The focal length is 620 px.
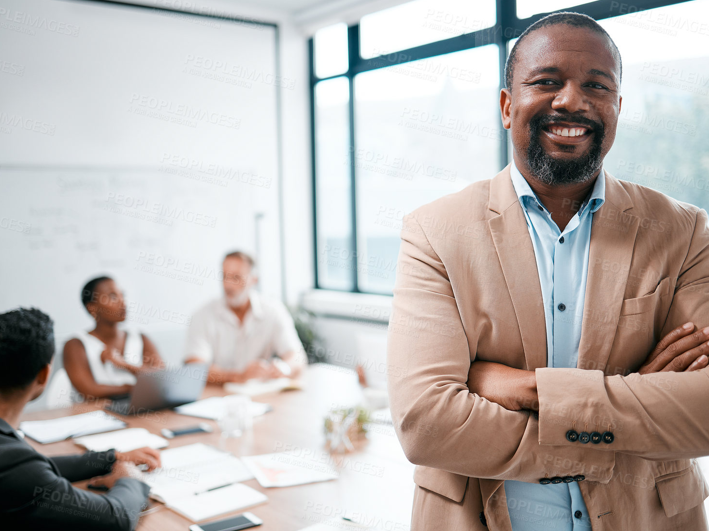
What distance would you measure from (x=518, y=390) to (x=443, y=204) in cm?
44

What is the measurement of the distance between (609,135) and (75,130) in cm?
445

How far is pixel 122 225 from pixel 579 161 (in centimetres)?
433

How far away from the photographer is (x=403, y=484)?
2.10 meters

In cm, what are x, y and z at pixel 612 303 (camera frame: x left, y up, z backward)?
(-52, -8, -123)

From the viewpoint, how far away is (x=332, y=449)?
2424 mm

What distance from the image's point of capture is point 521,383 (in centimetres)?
119

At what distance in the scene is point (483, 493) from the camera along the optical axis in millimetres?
1220

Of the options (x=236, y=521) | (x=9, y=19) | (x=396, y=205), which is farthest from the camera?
(x=396, y=205)

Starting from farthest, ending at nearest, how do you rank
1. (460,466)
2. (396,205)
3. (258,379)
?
(396,205)
(258,379)
(460,466)

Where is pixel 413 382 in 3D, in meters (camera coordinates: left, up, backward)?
(-0.12, -0.24, -1.26)

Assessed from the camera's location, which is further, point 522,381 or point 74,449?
point 74,449

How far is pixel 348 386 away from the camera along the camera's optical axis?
3.44 m

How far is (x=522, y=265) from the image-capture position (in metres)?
1.27

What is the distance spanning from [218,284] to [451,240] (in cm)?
442

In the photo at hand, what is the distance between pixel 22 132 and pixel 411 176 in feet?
9.79

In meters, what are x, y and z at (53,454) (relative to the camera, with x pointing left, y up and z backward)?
(1.19, -0.75, -2.51)

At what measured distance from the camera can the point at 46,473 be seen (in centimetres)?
174

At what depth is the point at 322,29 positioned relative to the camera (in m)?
5.80

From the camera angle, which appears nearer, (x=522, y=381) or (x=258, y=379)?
(x=522, y=381)

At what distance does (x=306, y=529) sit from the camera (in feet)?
5.82

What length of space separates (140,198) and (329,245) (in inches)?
72.0

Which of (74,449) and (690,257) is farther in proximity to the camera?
(74,449)
